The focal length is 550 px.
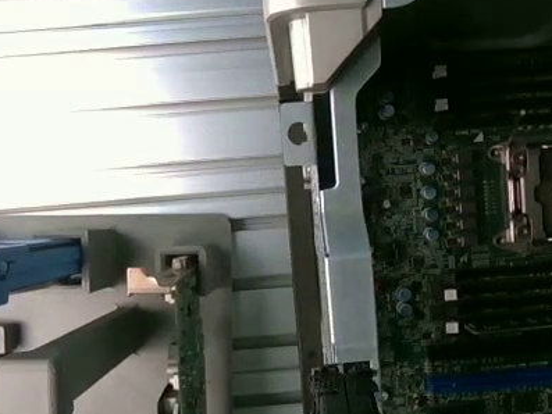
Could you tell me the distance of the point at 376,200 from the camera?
0.34 meters

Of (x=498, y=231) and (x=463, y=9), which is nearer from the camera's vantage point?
(x=463, y=9)

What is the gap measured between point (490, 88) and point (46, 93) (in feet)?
0.95

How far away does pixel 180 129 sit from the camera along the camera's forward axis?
370 millimetres

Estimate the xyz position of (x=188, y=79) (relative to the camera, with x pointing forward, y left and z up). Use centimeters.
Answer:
(36.9, 5.7, 8.4)

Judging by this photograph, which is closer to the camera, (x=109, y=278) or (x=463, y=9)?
(x=463, y=9)

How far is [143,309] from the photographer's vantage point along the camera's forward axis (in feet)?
1.20

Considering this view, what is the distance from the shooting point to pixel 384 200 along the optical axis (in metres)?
0.33

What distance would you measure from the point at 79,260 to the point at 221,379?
120 mm

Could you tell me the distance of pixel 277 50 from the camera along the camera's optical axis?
0.24 m

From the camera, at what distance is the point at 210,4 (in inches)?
14.49

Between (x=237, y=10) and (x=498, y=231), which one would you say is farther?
(x=237, y=10)

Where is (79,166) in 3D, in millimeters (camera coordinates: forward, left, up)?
(374, 130, 27)

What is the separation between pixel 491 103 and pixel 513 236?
0.09 metres

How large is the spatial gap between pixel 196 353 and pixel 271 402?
0.08 metres

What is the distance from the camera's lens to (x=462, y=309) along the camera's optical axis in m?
0.33

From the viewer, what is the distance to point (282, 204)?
364 mm

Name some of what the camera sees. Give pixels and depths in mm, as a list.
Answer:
- gpu (189, 349): 304 mm
